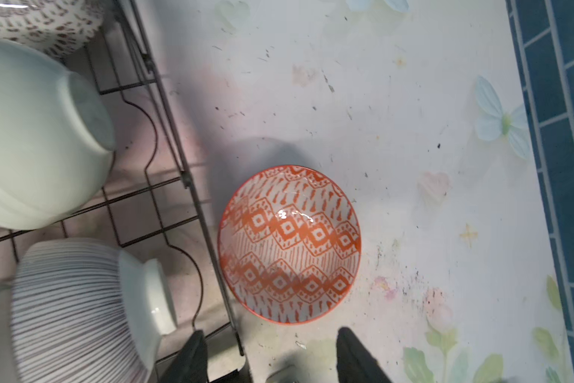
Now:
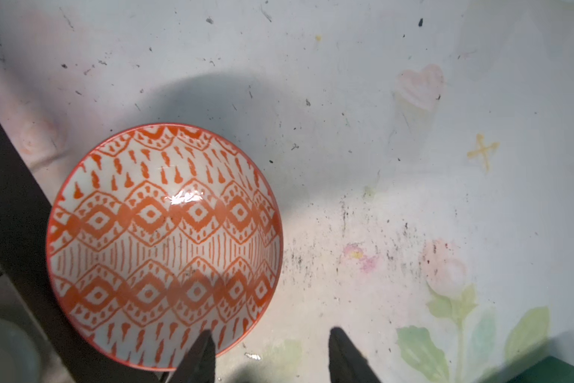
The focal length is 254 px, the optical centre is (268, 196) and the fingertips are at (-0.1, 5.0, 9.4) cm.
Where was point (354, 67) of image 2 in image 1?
[397, 160]
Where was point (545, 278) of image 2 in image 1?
[502, 333]
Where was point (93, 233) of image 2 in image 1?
[253, 228]
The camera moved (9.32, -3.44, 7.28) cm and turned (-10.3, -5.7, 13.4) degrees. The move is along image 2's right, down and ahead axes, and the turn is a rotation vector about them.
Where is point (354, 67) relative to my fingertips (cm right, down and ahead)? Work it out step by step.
Match in image 1: (397, 160)
Lens distortion: small
With the camera's turn undone = (397, 160) rotated by (10.3, 5.7, -13.4) degrees = (420, 72)
Parallax in x = 420 - 354 = 66 px
Pixels from centre = 420 - 268 = 152 px
Depth = (focal length × move right - pixels from centre × move ahead) / parallax = (254 × 9.32 - 152 × 7.28) / 66 = (2367.28 - 1106.56) / 66 = 1260.72 / 66 = 19.1 cm
Right of the camera ≈ 6.4 cm
Down from the camera ≈ -9.1 cm
From the fingertips = (right, down, depth) - fingertips = (6.4, -9.1, 19.1) - (-0.1, 5.0, 9.4) = (6.5, -14.1, 9.7) cm
Between the fingers? no
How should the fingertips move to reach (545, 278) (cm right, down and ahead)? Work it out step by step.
Match in image 1: (502, 333)
Lens distortion: small, but non-square pixels can throw off triangulation
Depth ≈ 19.9 cm
Right of the camera ≈ 21.8 cm
Down from the camera ≈ 5.9 cm
From the fingertips = (right, down, depth) - fingertips = (21.8, 5.9, 19.9) - (-0.1, 5.0, 9.4) = (21.9, 0.9, 10.5) cm
Between the fingers? no
